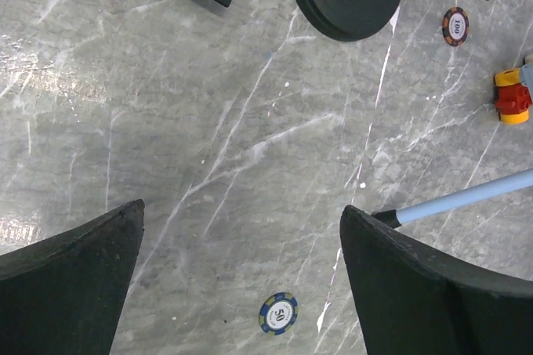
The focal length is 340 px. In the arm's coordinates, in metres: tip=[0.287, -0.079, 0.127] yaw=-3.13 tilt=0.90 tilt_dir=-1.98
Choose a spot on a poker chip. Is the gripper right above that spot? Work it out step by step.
Poker chip: at (277, 317)
Going straight down, the gripper lands at: (176, 179)
Error right in the picture: about 0.090 m
Error up in the picture: about -0.131 m
Picture right, in the arm's axes = (cos(yaw), sin(yaw)) = (cos(-3.13), sin(-3.13)) = (-1.000, -0.012)
Picture up, in the arm's axes = (-sin(yaw), cos(yaw)) = (0.012, -1.000)
Move = error right * picture right + error up * picture up = 0.090 * (-1.000, -0.012) + (-0.131) * (0.012, -1.000) = (-0.092, 0.130) m
Goal = tip + move = (0.287, -0.079) + (-0.092, 0.130) = (0.195, 0.051) m
Length of the move = sqrt((-0.092)^2 + 0.130^2) = 0.159 m
Lined up (within 0.02 m)? 0.159 >= 0.02, so no
